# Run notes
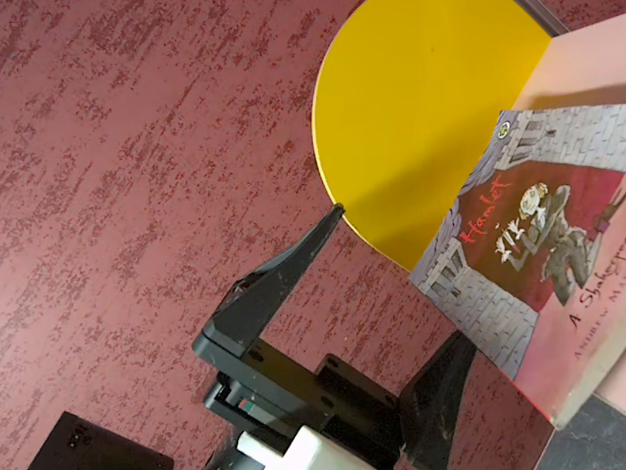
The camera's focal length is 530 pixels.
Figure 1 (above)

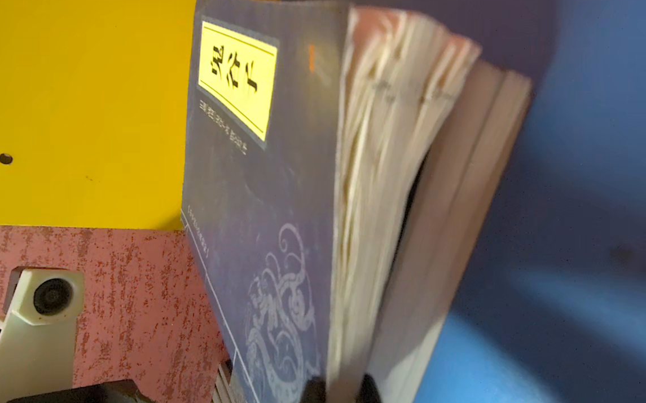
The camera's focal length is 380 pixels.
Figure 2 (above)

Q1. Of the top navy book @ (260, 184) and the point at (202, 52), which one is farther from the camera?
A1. the point at (202, 52)

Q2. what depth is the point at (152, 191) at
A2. about 0.243 meters

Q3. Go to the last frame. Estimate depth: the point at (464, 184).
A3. about 0.094 meters

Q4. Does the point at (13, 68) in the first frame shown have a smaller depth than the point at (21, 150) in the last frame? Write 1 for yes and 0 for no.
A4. 0

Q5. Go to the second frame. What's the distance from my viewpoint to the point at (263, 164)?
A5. about 0.124 meters

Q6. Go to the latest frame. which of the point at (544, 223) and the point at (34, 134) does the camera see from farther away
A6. the point at (34, 134)

